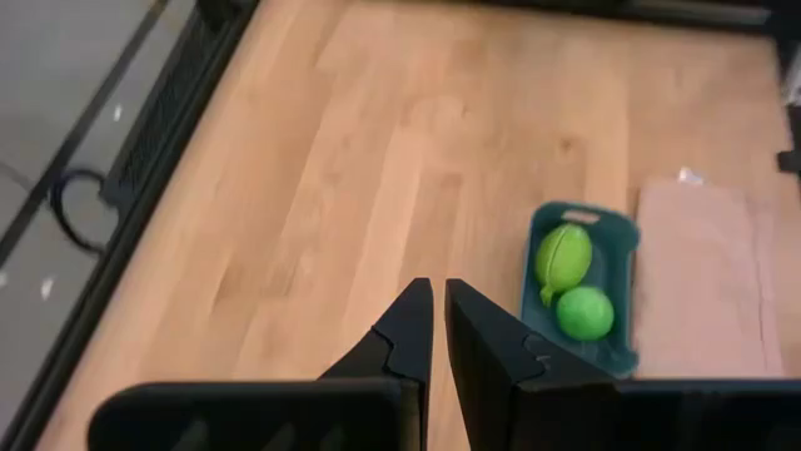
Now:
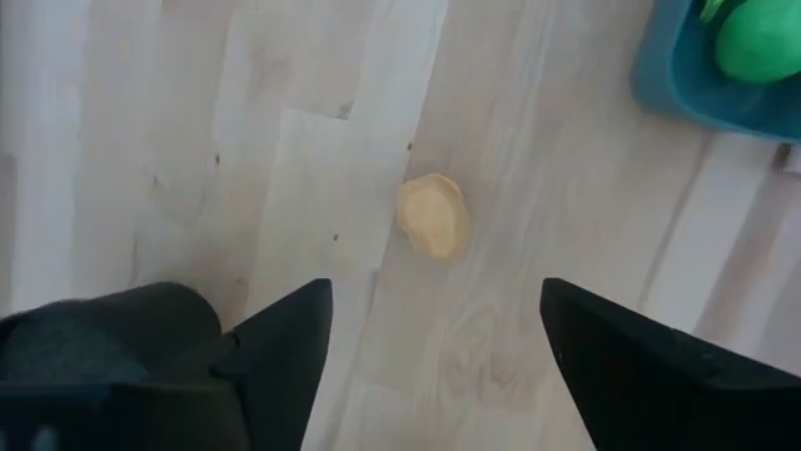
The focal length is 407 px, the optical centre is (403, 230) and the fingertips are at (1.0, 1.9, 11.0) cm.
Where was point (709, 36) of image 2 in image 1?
[552, 313]
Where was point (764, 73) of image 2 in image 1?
[587, 335]
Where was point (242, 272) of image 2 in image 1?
out of view
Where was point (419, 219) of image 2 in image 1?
out of view
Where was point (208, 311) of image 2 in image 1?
out of view
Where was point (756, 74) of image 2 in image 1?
[584, 336]
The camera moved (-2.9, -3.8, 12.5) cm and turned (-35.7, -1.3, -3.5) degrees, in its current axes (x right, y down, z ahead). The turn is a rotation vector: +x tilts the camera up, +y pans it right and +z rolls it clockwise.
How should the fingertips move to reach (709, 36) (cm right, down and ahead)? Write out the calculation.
Match in image 1: (552, 313)
Lens distortion: small
Without the rotation = (552, 313) rotated by (35.7, 1.3, 3.5) degrees = (576, 58)
Disparity in x = 576 − 709 = -133 px
Pixels from centre = 576 − 403 = 173 px
Depth = (focal length × move right − pixels from centre × move ahead) / disparity = (407 × (-2.9) − 173 × 12.5) / (-133) = (-1180.3 − 2162.5) / (-133) = -3342.8 / (-133) = 25.1 cm
Right of the camera ≈ 19.1 cm
Down from the camera ≈ -12.1 cm
Offset = (right, down, depth) − fingertips = (19.1, -12.1, 25.1) − (1.0, 1.9, 11.0) = (18.1, -14.0, 14.1) cm
Is that point where the fingertips would close? no
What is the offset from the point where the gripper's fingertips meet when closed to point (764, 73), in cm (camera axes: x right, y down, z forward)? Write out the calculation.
Match in image 1: (587, 335)
Lens distortion: small
Without the rotation = (587, 335) rotated by (35.7, 1.3, 3.5) degrees = (605, 84)
Disparity in x = 605 − 764 = -159 px
Pixels from centre = 605 − 403 = 202 px
Depth = (focal length × move right − pixels from centre × move ahead) / disparity = (407 × (-2.9) − 202 × 12.5) / (-159) = (-1180.3 − 2525) / (-159) = -3705.3 / (-159) = 23.3 cm
Right of the camera ≈ 20.9 cm
Down from the camera ≈ -9.1 cm
Offset = (right, down, depth) − fingertips = (20.9, -9.1, 23.3) − (1.0, 1.9, 11.0) = (19.9, -11.0, 12.3) cm
Is that point where the fingertips would close? no
